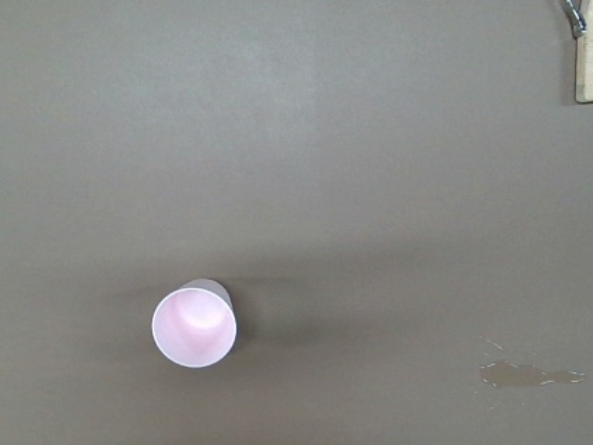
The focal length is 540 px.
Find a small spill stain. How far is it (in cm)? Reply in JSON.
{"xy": [526, 375], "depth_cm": 58.3}
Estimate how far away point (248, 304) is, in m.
0.57
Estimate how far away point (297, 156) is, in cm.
53.4
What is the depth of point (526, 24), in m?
0.50
